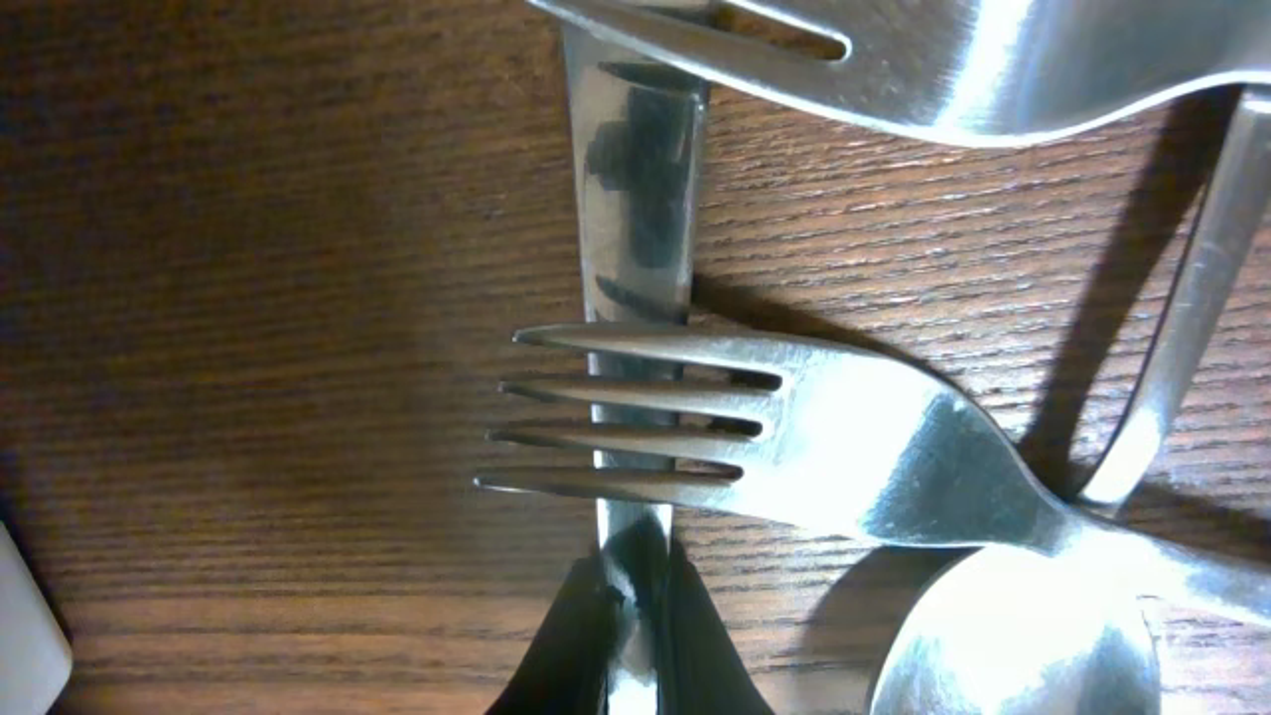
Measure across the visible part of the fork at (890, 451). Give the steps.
Actual size ≈ 2.4 cm
Edge pixels: (875, 541), (906, 363)
Apparent size = sqrt((906 - 875)^2 + (541 - 363)^2) = 181 px
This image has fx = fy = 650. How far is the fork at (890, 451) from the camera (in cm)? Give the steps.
Distance from the camera = focal length * actual size / apparent size = 650 * 2.4 / 181 = 8.6 cm
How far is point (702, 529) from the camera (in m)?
0.09
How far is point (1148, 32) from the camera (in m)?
0.07
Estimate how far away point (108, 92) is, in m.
0.08
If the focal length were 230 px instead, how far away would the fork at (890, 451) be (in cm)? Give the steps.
Distance from the camera = focal length * actual size / apparent size = 230 * 2.4 / 181 = 3.0 cm
